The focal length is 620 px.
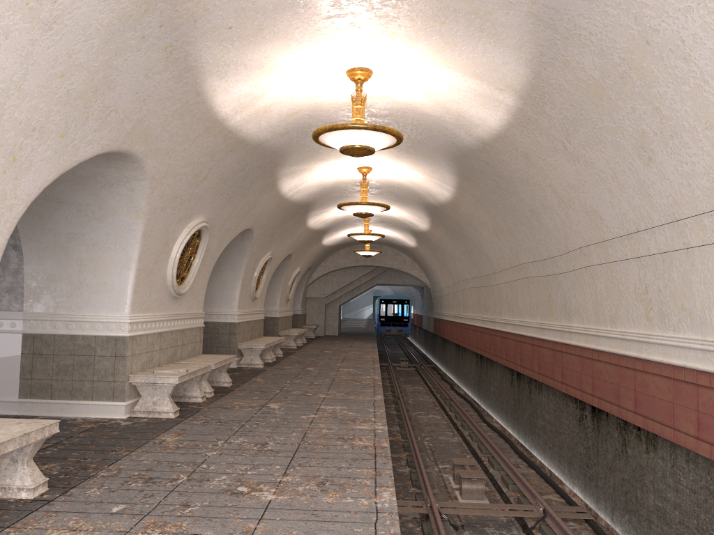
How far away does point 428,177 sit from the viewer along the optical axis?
1128cm

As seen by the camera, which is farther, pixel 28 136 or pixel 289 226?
pixel 289 226

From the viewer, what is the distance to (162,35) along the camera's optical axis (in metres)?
4.90

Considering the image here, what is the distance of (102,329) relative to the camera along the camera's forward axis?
24.4 feet

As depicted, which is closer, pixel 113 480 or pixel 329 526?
pixel 329 526

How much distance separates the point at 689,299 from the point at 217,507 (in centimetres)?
407

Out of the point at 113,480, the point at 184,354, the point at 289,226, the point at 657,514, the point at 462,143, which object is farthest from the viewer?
the point at 289,226

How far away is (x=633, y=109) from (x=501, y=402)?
360 inches

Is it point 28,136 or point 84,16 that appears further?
point 28,136

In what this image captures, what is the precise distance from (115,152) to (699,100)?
4.88 m

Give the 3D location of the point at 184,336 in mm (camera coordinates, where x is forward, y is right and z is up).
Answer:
(9659, -2696, -1084)

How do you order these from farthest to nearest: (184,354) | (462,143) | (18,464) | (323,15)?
(184,354) > (462,143) > (323,15) > (18,464)

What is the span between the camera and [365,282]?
27.8 m

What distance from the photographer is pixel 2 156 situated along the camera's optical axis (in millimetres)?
4393

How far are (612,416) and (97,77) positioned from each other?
20.6 feet

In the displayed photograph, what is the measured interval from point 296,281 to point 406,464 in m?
12.7

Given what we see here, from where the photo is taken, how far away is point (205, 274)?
10.5 metres

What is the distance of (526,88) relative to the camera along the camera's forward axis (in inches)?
233

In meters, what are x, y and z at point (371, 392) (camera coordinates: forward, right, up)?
(10.08, 0.24, -2.04)

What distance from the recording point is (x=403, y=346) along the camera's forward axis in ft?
120

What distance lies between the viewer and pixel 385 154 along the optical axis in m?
10.5

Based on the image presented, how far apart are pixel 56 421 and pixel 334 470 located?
7.32 ft

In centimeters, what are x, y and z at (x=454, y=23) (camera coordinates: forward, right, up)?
(539, 85, 213)
